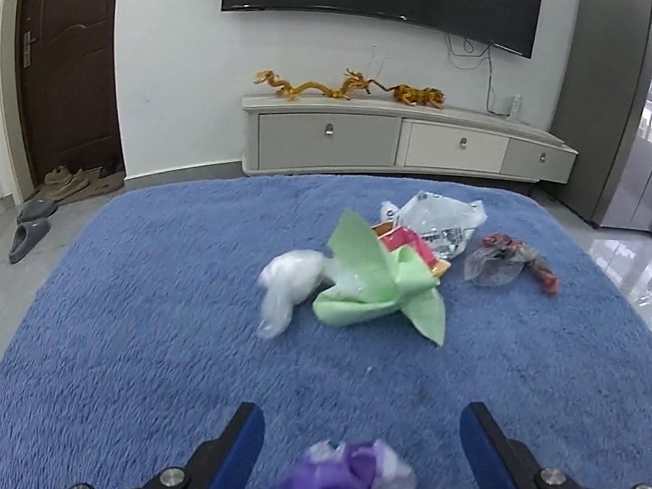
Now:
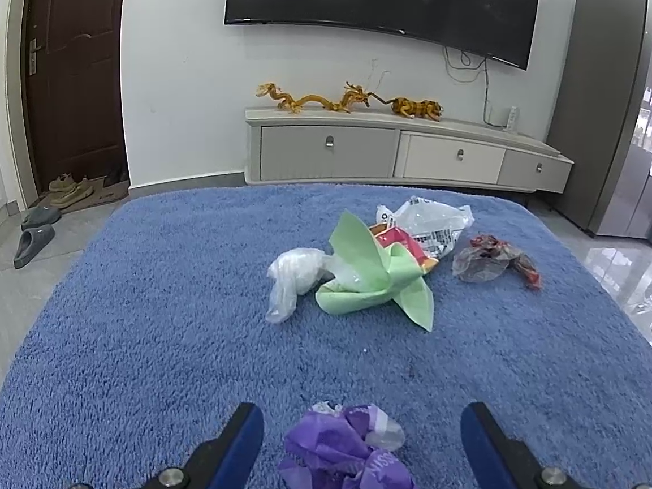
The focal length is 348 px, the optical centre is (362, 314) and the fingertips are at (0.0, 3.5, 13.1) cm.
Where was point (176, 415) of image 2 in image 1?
[160, 446]
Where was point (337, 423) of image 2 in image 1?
[339, 476]
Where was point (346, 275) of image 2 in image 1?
[348, 282]
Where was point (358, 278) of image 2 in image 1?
[361, 286]
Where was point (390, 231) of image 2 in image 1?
[397, 231]
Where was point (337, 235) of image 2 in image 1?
[338, 236]
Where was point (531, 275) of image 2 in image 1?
[547, 278]
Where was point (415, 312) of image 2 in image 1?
[425, 323]
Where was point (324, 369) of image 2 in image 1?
[323, 393]
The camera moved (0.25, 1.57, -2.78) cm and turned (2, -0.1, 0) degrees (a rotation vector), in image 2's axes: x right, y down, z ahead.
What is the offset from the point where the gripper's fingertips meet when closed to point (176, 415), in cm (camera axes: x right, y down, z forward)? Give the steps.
Same point in image 1: (160, 446)
Lens distortion: too large to triangulate
Depth ≈ 17.6 cm
Right of the camera ≈ -10.8 cm
Down from the camera ≈ 5.9 cm
Offset = (right, down, depth) - fingertips = (-10.8, 5.9, 17.6) - (0.0, 3.5, 13.1) = (-10.8, 2.4, 4.5) cm
Would the fingertips close on that exact spot? no
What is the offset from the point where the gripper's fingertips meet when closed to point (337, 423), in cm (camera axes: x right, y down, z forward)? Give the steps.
Same point in image 1: (339, 476)
Lens distortion: too large to triangulate
Depth ≈ 13.6 cm
Right of the camera = (x - centre x) · depth / focal length = (337 - 362) · 13.6 / 348 = -1.0 cm
Down from the camera = (y - centre y) · depth / focal length = (423 - 314) · 13.6 / 348 = 4.3 cm
Offset = (right, down, depth) - fingertips = (-1.0, 4.3, 13.6) - (0.0, 3.5, 13.1) = (-1.0, 0.8, 0.5) cm
Would the fingertips close on that exact spot? maybe
